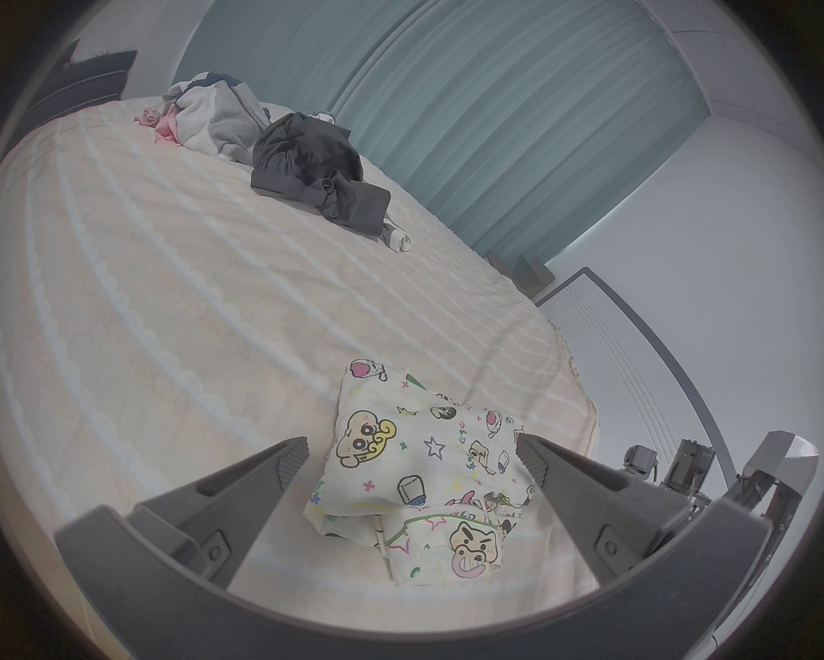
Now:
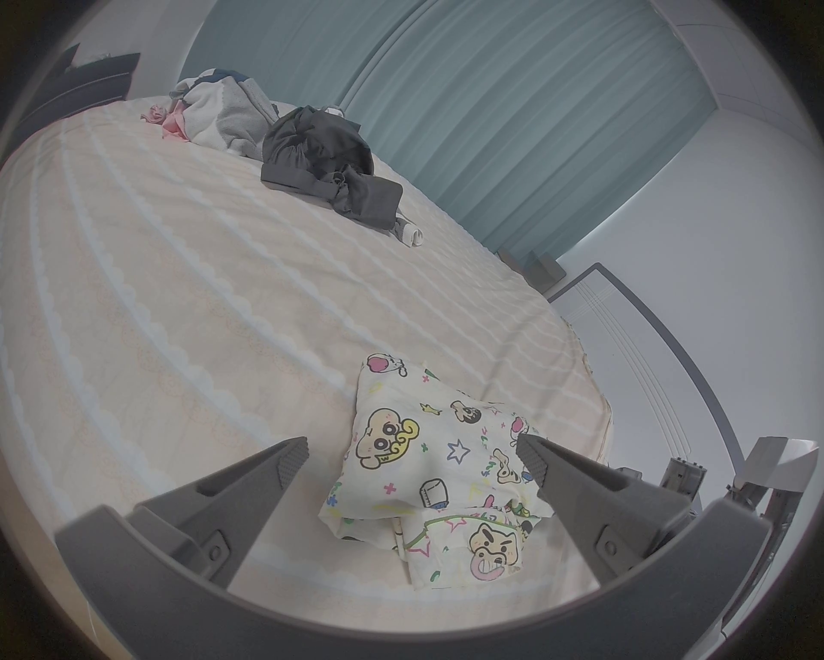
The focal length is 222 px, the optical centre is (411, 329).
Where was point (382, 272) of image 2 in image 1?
[368, 278]
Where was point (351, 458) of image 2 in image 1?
[332, 458]
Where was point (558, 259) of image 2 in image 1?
[546, 263]
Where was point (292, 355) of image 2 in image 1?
[278, 361]
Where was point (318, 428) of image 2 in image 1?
[303, 430]
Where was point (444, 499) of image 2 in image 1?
[421, 494]
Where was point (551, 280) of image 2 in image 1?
[540, 284]
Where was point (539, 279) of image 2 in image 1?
[527, 283]
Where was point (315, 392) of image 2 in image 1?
[300, 396]
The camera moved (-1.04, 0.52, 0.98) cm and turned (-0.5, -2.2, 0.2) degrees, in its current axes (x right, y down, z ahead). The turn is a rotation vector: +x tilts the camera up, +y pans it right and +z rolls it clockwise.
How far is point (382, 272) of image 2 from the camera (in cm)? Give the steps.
Match in image 1: (368, 278)
Lens distortion: small
With the camera's turn undone = (368, 278) rotated by (0.5, 2.2, -0.2) degrees = (377, 276)
Shift in x = 377 - 382 = -5 px, too small to triangulate
Estimated depth ≈ 36.9 cm
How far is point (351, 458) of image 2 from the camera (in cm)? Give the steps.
Match in image 1: (332, 458)
Lens distortion: too large to triangulate
Estimated depth ≈ 14.5 cm
